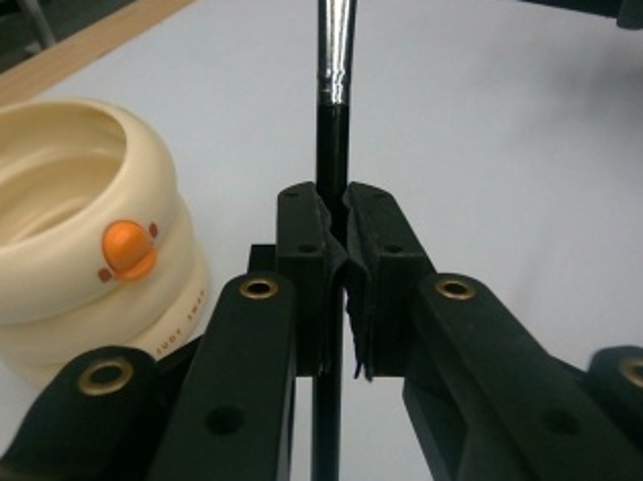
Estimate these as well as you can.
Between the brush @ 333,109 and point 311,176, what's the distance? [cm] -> 19.6
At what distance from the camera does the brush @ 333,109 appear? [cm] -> 9.7
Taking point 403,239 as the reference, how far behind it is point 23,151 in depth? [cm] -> 10.3
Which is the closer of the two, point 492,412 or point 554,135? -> point 492,412
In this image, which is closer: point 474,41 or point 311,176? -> point 311,176
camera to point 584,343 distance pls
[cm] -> 21.9
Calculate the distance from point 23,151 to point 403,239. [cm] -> 18.6
